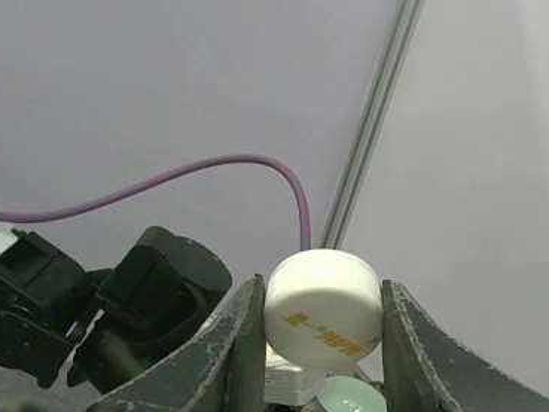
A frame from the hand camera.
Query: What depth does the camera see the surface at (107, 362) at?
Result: about 15.4 in
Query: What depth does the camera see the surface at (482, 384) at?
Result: about 3.2 in
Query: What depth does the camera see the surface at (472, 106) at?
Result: about 34.2 in
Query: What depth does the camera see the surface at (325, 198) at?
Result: about 42.1 in
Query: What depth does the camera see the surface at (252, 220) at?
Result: about 39.7 in
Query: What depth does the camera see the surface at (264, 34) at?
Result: about 34.3 in
